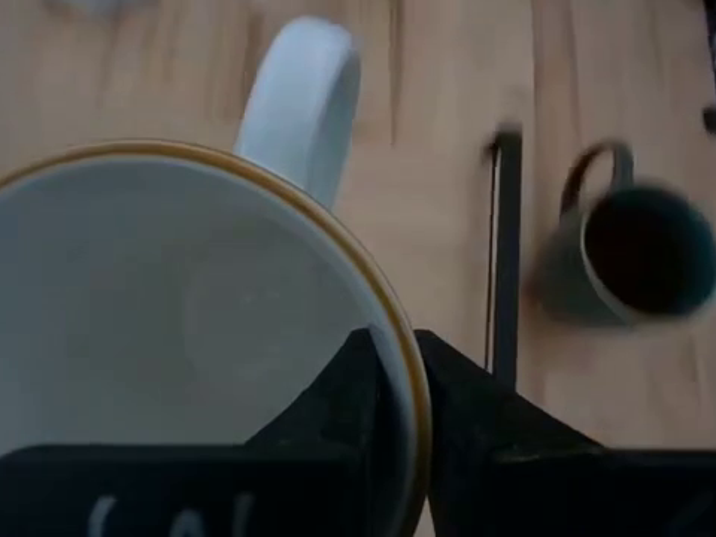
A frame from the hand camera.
Query: How distant is the spot at pixel [49, 242] from the spot at pixel [552, 208]?
[A] 414 mm
[B] 100 mm
[C] 204 mm
[D] 841 mm
Result: [A] 414 mm
Query: Guess how far the spot at pixel [49, 242] is from the lens.
[A] 203 mm
[B] 109 mm
Result: [B] 109 mm
Query: What depth does the camera see the spot at pixel [552, 208] at?
[A] 685 mm
[B] 438 mm
Result: [B] 438 mm
Query: Tell me how far into the scene the spot at pixel [601, 297] sits, measured from the camera.
[A] 311 mm
[B] 678 mm
[C] 143 mm
[D] 66 mm
Result: [A] 311 mm
Query: At what distance from the camera does the spot at pixel [512, 36] appear?
[A] 895 mm
[B] 1673 mm
[C] 479 mm
[D] 256 mm
Result: [C] 479 mm
Query: How far from the camera would you say the spot at pixel [160, 394] is?
[A] 134 mm
[B] 221 mm
[C] 81 mm
Result: [A] 134 mm
